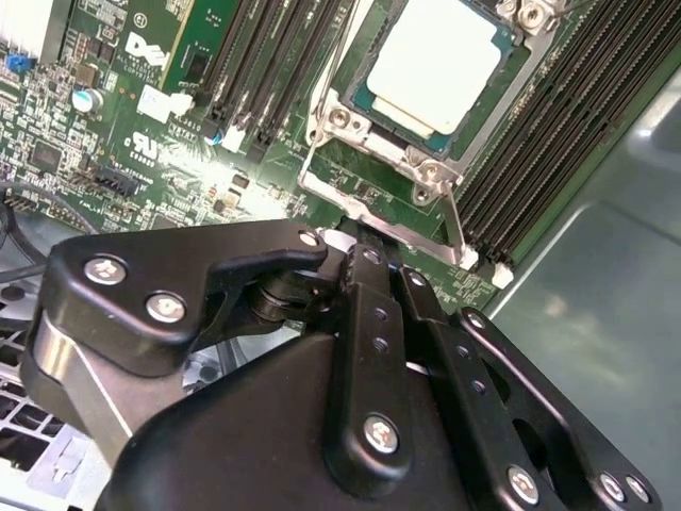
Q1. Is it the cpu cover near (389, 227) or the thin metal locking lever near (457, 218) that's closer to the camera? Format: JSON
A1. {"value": "cpu cover"}

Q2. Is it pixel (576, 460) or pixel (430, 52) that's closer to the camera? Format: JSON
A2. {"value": "pixel (576, 460)"}

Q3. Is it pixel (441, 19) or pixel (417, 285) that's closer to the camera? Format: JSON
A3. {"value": "pixel (417, 285)"}

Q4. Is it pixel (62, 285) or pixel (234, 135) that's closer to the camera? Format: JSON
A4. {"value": "pixel (62, 285)"}

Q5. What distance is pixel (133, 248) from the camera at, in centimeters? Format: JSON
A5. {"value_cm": 7.7}

